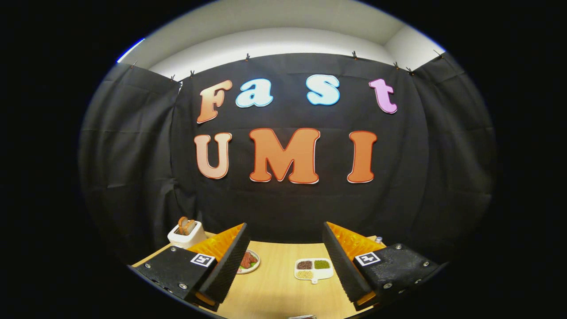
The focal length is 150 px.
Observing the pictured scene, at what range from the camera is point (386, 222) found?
714mm

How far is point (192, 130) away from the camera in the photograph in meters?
0.814

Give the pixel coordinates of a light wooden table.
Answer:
(276,290)

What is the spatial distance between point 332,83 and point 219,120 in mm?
712

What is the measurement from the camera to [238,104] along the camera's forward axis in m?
0.756

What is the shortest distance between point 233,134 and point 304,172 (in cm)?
46.6

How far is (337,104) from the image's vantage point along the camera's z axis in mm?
684

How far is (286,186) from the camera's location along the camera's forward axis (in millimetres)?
771

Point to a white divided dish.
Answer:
(313, 269)

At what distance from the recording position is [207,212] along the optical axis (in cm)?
87.5

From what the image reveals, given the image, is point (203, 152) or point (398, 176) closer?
point (398, 176)

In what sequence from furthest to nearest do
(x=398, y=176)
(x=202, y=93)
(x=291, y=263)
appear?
(x=202, y=93), (x=398, y=176), (x=291, y=263)

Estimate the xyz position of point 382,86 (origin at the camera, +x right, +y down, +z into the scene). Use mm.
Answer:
(585, -560, 620)

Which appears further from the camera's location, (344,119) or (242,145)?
(242,145)

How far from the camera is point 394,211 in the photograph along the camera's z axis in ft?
2.296

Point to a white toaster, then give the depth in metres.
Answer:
(186, 234), 0.456 metres

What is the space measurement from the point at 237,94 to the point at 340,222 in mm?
1075

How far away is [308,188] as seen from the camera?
0.755 metres

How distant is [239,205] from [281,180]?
325 mm

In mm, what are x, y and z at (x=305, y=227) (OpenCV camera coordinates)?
(108, 425, 783)
